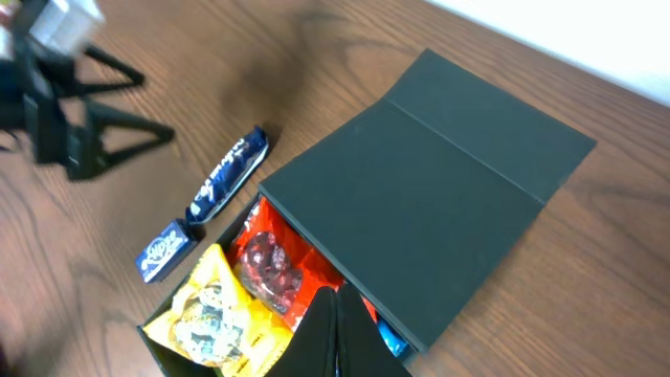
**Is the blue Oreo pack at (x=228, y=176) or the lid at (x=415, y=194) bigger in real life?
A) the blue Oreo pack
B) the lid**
B) the lid

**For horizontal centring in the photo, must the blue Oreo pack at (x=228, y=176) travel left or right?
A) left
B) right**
B) right

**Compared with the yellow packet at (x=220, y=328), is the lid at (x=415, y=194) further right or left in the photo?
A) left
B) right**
B) right

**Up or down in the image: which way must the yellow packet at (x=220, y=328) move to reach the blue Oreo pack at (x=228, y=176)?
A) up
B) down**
A) up

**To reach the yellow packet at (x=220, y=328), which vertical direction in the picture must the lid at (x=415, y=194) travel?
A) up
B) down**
B) down

